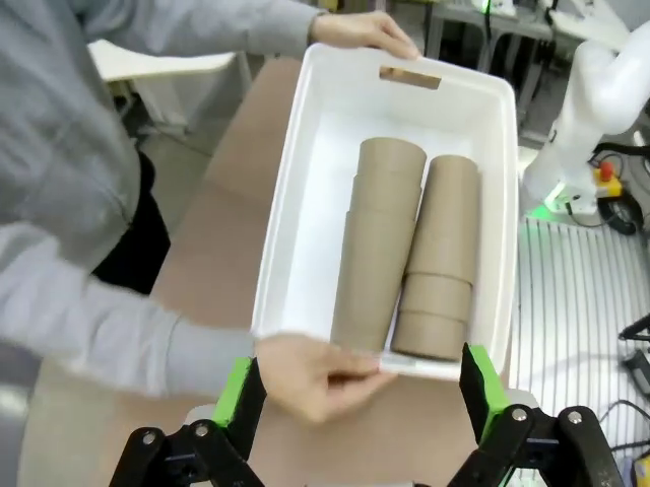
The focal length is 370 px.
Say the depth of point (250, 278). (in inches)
About 23.6 in.
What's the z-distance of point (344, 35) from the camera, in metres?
About 0.373 m.
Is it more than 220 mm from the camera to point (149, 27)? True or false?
True.
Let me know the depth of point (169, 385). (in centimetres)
About 32.4 cm.
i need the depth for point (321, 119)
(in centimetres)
About 49.1 cm.
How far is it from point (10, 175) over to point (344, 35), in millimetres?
About 451 mm.
